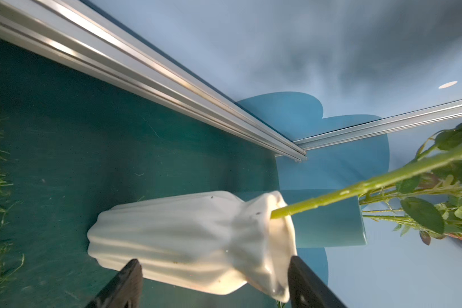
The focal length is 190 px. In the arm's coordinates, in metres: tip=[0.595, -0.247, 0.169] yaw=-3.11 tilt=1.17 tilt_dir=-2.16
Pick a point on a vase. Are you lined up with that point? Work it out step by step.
Vase: at (190, 233)
Spot straight below the gripper: (199, 258)
Gap right in the picture ≈ 0.001 m
Gap up in the picture ≈ 0.011 m
Picture right, in the arm's axes = (cos(yaw), sin(yaw)) = (cos(-3.11), sin(-3.11)) = (-1.000, -0.032)
Picture up, in the arm's axes = (-sin(yaw), cos(yaw)) = (0.032, -1.000)
Move = gap right × picture right + gap up × picture up = 0.001 × (-1.000, -0.032) + 0.011 × (0.032, -1.000) = (-0.001, -0.011) m
New position = tip + move = (0.595, -0.247) + (-0.001, -0.011) = (0.594, -0.258) m
Length of the move = √((-0.001)² + (-0.011)²) = 0.011 m
Lined up (within 0.02 m)? 0.011 < 0.02, so yes
